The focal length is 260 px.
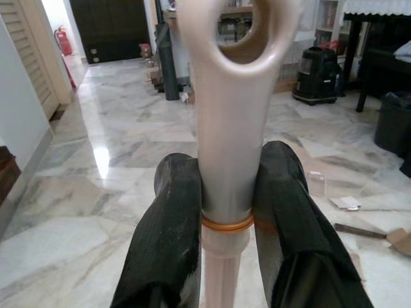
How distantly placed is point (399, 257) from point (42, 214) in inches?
57.77

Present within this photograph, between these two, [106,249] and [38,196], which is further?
[38,196]

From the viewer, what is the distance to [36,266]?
0.985 m

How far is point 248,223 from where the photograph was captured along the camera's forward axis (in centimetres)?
10.1

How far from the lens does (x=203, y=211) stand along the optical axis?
0.091 m

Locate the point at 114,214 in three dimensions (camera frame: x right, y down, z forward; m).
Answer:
(-0.419, 0.279, 1.176)

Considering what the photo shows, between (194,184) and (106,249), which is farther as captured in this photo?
(106,249)

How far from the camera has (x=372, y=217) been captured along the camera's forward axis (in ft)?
3.537

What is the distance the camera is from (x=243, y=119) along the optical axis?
2.81 inches

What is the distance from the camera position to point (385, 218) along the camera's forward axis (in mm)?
1071

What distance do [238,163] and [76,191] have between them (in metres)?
1.437

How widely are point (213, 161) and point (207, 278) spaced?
0.075 m

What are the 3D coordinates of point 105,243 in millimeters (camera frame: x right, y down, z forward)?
(-406, 364, 1046)

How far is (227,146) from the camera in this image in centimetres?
7.5

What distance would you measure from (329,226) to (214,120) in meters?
0.044

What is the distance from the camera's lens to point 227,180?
0.265 ft
